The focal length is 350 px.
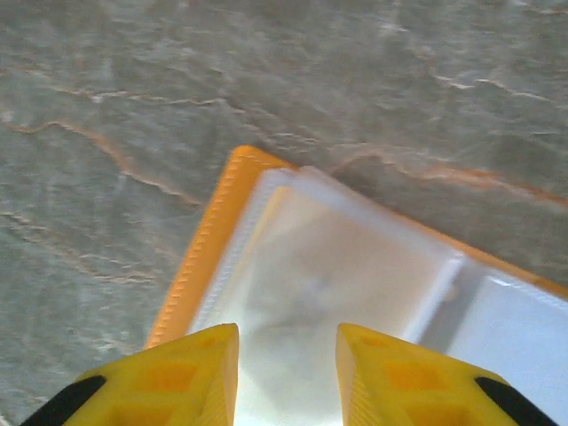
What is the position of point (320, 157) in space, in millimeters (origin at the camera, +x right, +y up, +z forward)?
(11, 18, 118)

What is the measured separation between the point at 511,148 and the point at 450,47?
0.038 meters

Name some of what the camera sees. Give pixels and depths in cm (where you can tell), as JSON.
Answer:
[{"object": "clear sleeve", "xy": [337, 266]}, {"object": "card holder", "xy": [355, 257], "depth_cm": 11.2}]

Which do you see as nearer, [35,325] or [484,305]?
[484,305]

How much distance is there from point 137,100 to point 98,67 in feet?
0.068

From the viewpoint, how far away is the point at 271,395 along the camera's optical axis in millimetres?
112

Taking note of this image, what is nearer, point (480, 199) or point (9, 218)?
point (480, 199)

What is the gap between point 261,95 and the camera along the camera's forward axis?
0.397 ft

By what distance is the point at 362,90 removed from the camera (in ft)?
0.380

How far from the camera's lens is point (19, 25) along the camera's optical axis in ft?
0.447

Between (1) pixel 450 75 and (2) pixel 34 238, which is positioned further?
(2) pixel 34 238

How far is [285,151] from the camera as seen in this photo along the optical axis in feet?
0.393

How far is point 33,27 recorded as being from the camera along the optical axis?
0.444ft

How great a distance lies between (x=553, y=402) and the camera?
0.100 meters

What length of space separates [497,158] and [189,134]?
0.340ft

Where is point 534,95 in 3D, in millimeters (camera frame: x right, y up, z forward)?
(77, 36, 107)

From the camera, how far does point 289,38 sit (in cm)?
12.0

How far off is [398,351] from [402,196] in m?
0.055
